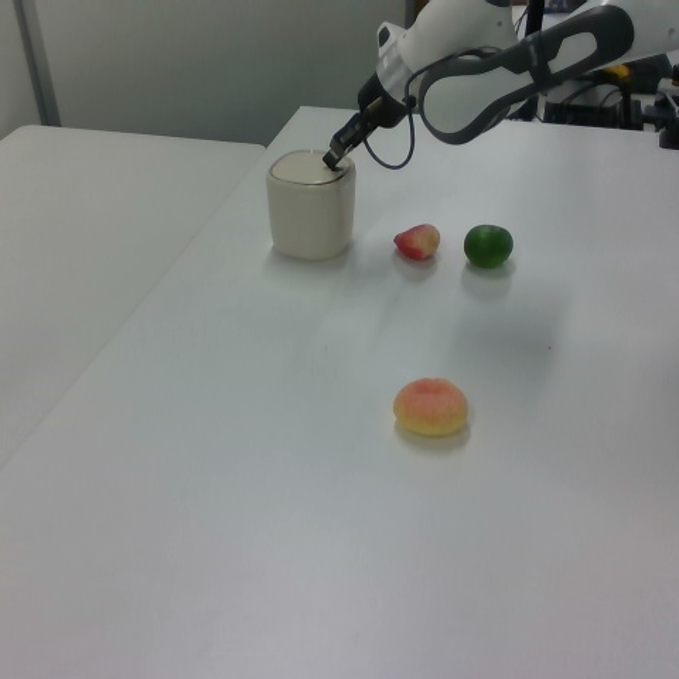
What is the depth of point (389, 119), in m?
1.22
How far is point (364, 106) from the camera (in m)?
1.22
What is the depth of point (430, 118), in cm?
106.0
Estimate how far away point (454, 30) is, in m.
1.08
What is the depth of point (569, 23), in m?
0.94
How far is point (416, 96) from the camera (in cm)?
117.1
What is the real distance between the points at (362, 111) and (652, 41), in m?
0.40
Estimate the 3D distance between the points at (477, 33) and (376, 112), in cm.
18.1
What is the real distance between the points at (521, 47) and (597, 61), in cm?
8.5
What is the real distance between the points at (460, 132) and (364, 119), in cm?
20.9
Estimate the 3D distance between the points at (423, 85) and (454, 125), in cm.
6.8
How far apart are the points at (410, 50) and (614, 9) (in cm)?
27.8
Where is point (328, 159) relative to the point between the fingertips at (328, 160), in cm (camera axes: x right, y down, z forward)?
-0.1, 0.1, -1.6
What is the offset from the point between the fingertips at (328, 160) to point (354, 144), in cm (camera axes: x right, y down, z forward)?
3.2, -1.0, -6.1
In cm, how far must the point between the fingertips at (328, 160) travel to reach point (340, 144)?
9.4
